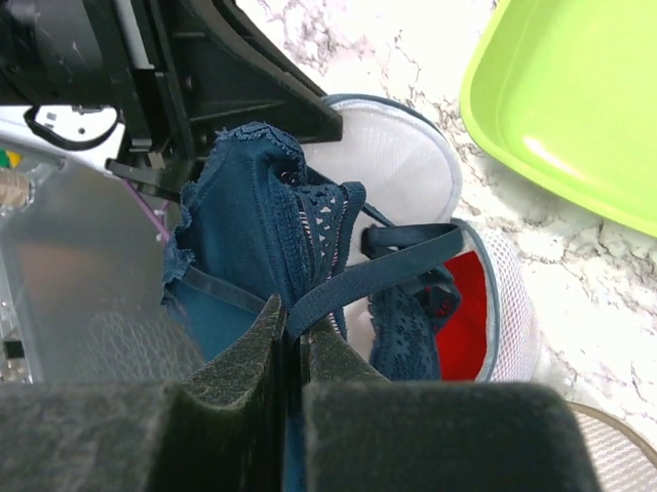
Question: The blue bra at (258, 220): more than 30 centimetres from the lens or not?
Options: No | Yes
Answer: No

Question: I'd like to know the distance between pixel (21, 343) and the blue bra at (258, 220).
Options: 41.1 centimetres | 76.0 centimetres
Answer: 76.0 centimetres

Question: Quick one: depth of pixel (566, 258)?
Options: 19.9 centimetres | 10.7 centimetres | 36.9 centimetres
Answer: 36.9 centimetres

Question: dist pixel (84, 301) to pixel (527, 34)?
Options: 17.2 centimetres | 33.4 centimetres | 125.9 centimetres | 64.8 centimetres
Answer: 64.8 centimetres

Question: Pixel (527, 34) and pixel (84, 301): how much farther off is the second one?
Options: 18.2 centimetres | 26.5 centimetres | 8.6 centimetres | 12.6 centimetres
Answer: 26.5 centimetres

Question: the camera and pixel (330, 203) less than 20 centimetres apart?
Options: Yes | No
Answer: Yes

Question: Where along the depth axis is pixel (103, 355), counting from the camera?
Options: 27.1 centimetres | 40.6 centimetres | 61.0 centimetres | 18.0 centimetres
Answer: 61.0 centimetres

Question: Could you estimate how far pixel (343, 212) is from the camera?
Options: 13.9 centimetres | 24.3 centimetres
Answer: 13.9 centimetres

